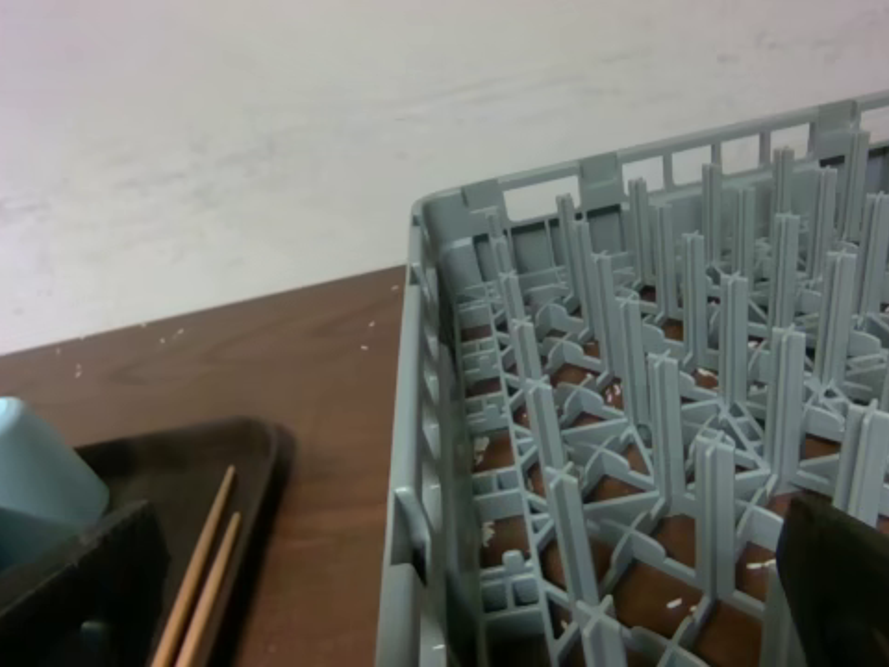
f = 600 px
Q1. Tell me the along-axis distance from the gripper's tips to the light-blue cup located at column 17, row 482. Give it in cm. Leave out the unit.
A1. 19.4

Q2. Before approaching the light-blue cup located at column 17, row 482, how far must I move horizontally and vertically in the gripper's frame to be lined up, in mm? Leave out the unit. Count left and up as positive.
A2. (256, -144)

